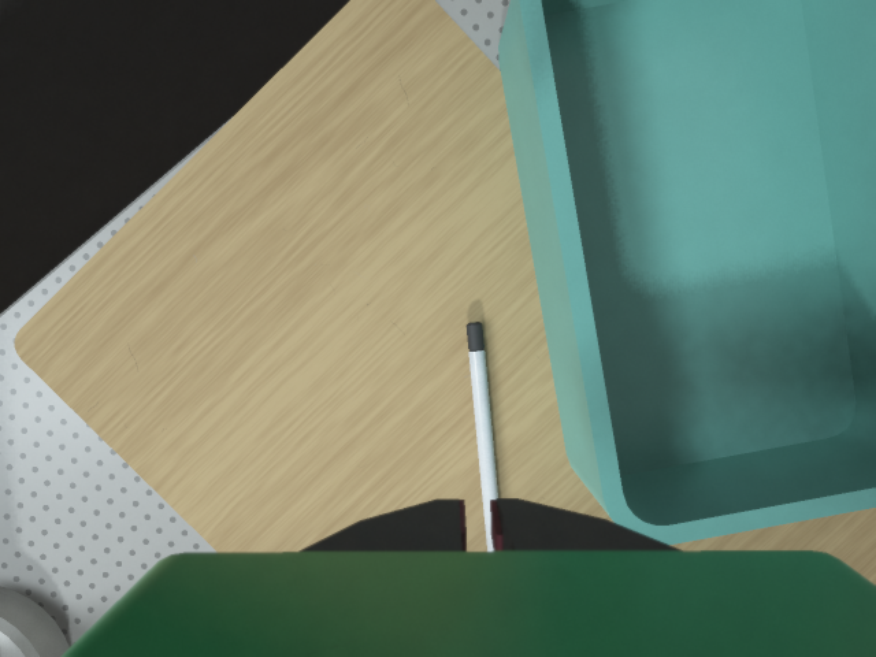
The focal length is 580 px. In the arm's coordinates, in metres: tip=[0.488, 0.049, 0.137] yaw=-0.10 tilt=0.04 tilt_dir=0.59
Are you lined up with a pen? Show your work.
Pen: at (482, 420)
Spot straight below the gripper: (456, 407)
Gap right in the image ≈ 0.012 m
Gap up in the image ≈ -0.005 m
Image right, in the arm's axes = (cos(yaw), sin(yaw)) = (cos(-0.10), sin(-0.10)) = (0.995, -0.100)
Image up, in the arm's axes = (-sin(yaw), cos(yaw)) = (0.100, 0.995)
Move = gap right * image right + gap up * image up = 0.012 * (0.995, -0.100) + (-0.005) * (0.100, 0.995) = (0.011, -0.006) m
Goal = tip + move = (0.488, 0.049) + (0.011, -0.006) = (0.499, 0.043) m
Length of the move = sqrt(0.011^2 + (-0.006)^2) = 0.013 m
Lined up (within 0.02 m)? 0.013 < 0.02, so yes
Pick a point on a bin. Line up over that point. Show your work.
Bin: at (704, 251)
Spot straight below the gripper: (456, 407)
Gap right in the image ≈ 0.116 m
Gap up in the image ≈ 0.073 m
Image right, in the arm's axes = (cos(yaw), sin(yaw)) = (cos(-0.10), sin(-0.10)) = (0.995, -0.100)
Image up, in the arm's axes = (-sin(yaw), cos(yaw)) = (0.100, 0.995)
Move = gap right * image right + gap up * image up = 0.116 * (0.995, -0.100) + 0.073 * (0.100, 0.995) = (0.123, 0.061) m
Goal = tip + move = (0.488, 0.049) + (0.123, 0.061) = (0.611, 0.110) m
Length of the move = sqrt(0.123^2 + 0.061^2) = 0.137 m
Already lined up (within 0.02 m)? 0.137 >= 0.02, so no
